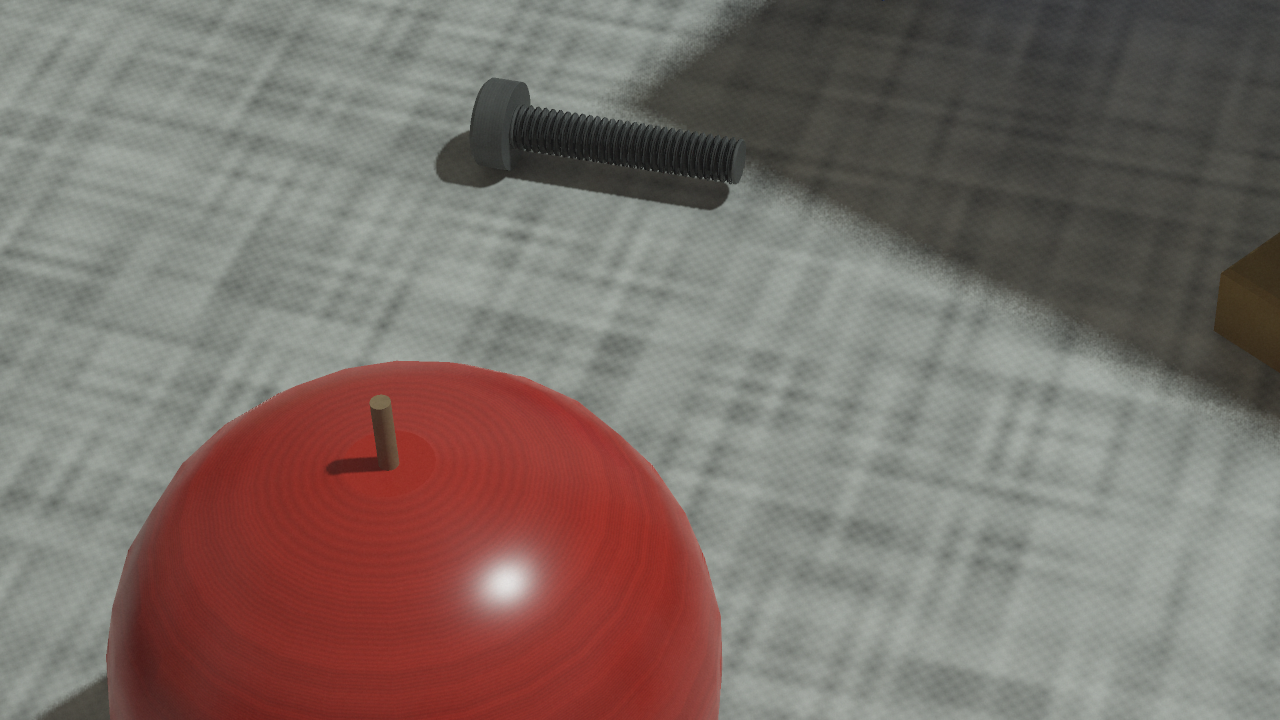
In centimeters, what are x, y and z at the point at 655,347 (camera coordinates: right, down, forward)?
(0.2, -0.2, 47.0)

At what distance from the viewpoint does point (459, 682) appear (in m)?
0.339

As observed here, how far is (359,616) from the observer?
13.39 inches

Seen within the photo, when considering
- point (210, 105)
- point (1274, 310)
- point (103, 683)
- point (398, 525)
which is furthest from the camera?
point (210, 105)

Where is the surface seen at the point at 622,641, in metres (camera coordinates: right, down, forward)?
(-0.002, 0.033, 0.349)

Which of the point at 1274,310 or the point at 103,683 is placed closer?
the point at 103,683

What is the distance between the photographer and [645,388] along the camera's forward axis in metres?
0.463

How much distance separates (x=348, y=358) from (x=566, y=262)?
0.133 ft

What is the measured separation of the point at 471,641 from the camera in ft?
1.115

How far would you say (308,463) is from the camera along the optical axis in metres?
0.354

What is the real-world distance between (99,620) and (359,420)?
92 millimetres

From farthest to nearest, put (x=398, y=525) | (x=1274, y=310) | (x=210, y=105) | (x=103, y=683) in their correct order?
(x=210, y=105) → (x=1274, y=310) → (x=103, y=683) → (x=398, y=525)

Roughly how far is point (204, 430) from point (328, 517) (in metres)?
0.118

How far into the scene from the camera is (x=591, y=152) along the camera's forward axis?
1.622 feet

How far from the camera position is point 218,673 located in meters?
0.344

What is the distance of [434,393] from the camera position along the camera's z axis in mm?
363

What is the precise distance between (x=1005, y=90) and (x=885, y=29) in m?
0.027

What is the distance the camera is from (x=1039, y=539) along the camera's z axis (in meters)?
0.436

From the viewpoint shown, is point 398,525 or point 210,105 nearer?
point 398,525

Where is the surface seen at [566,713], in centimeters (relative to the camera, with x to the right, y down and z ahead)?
(-0.9, 4.1, 34.3)
